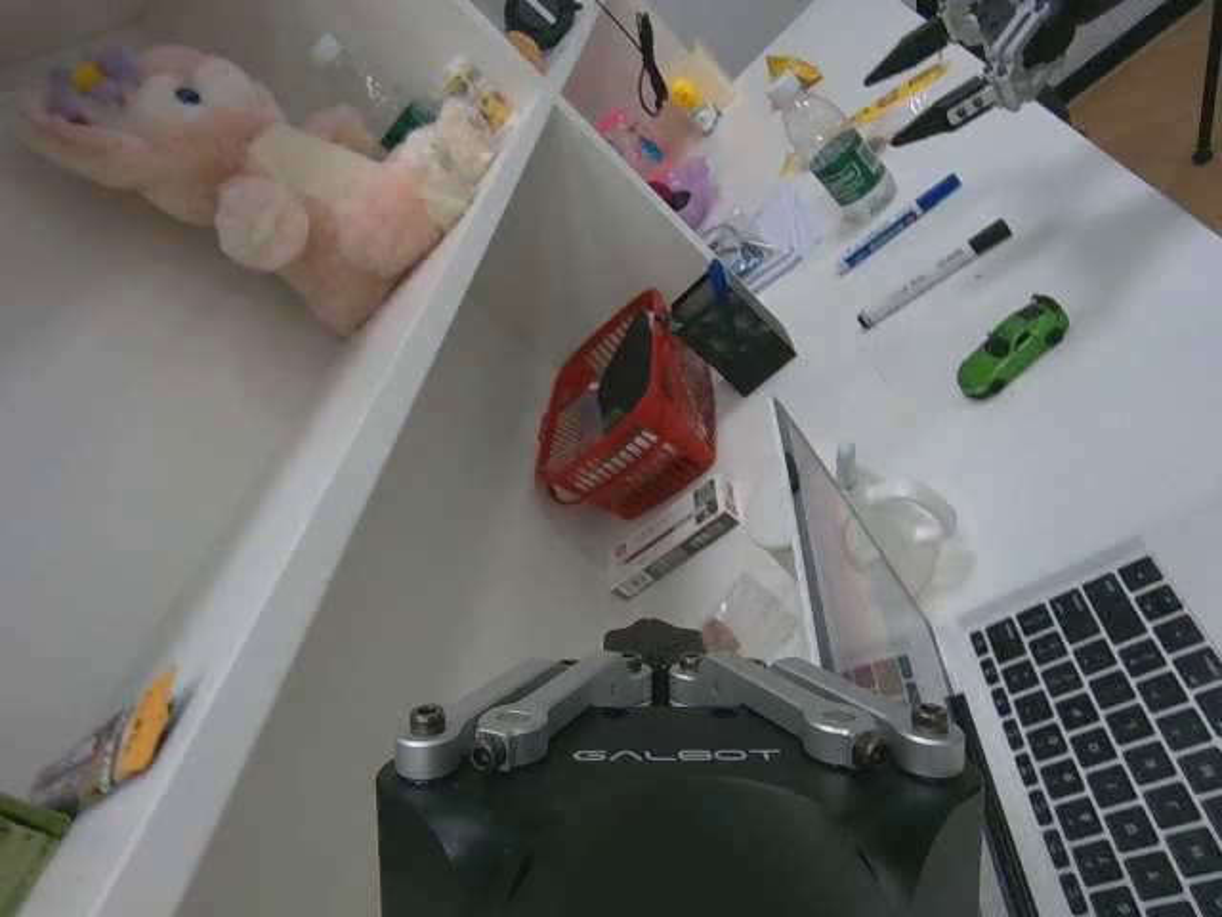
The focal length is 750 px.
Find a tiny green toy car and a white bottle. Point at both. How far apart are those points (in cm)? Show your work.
Tiny green toy car: at (1037, 325), depth ≈ 51.6 cm
White bottle: at (825, 138), depth ≈ 76.9 cm
Gap in the image plane ≈ 25.2 cm
Depth gap = 76.9 - 51.6 = 25.3 cm
Total distance = √(gap in the image plane² + depth gap²) = √(25.2² + 25.3²) = 35.7 cm
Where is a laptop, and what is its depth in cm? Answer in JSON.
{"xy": [1079, 682], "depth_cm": 37.1}
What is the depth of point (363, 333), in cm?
58.8
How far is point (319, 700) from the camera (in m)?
0.501
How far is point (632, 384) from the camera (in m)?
0.855
